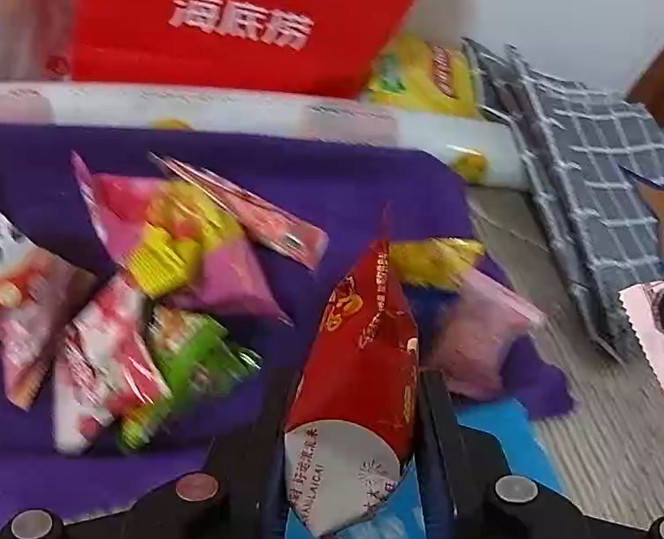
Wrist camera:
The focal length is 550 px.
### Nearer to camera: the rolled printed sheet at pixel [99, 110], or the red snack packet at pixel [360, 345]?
The red snack packet

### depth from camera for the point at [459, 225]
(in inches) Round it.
Approx. 15 inches

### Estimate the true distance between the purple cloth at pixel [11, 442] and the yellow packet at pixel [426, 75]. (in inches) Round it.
Approx. 18 inches

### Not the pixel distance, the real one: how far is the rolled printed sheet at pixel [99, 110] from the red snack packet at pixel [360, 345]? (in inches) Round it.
Approx. 11 inches

